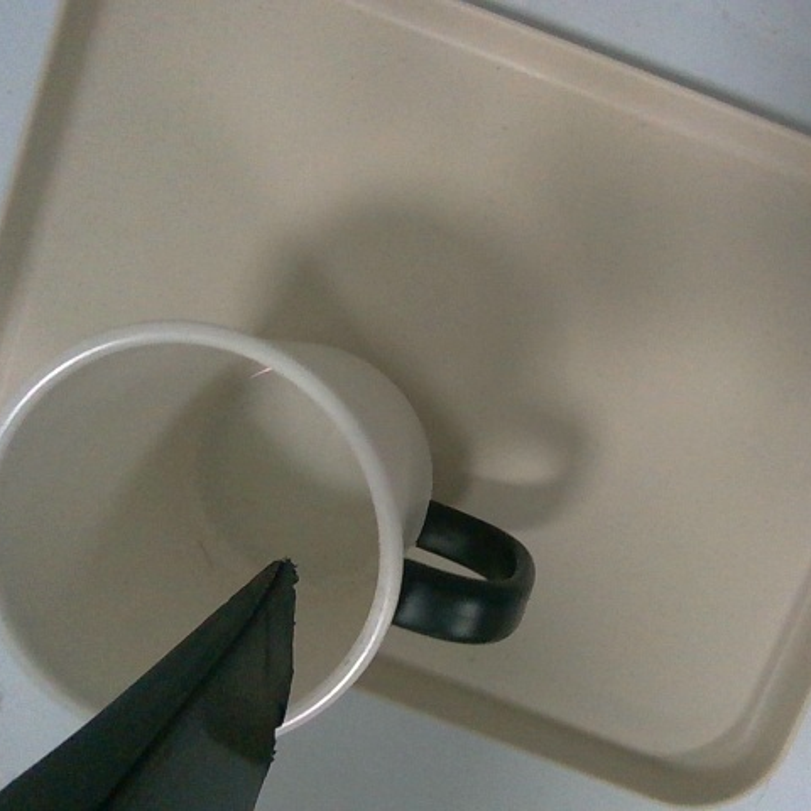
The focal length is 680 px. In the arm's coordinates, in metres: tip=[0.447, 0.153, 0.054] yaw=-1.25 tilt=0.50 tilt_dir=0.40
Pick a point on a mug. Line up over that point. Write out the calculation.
Mug: at (179, 455)
Going straight down, the gripper lands at: (524, 471)
Offset right in the picture ≈ -0.115 m
Offset up in the picture ≈ 0.002 m
Picture right, in the arm's axes = (cos(yaw), sin(yaw)) = (cos(-1.25), sin(-1.25)) = (0.315, -0.949)
Picture up, in the arm's axes = (-sin(yaw), cos(yaw)) = (0.949, 0.315)
Move = offset right · picture right + offset up · picture up = -0.115 · (0.315, -0.949) + 0.002 · (0.949, 0.315) = (-0.034, 0.110) m
Target = tip + move = (0.447, 0.153) + (-0.034, 0.110) = (0.413, 0.263) m
Distance to move = √((-0.034)² + 0.110²) = 0.115 m
Already lined up (within 0.02 m)? 0.115 ≥ 0.02, so no
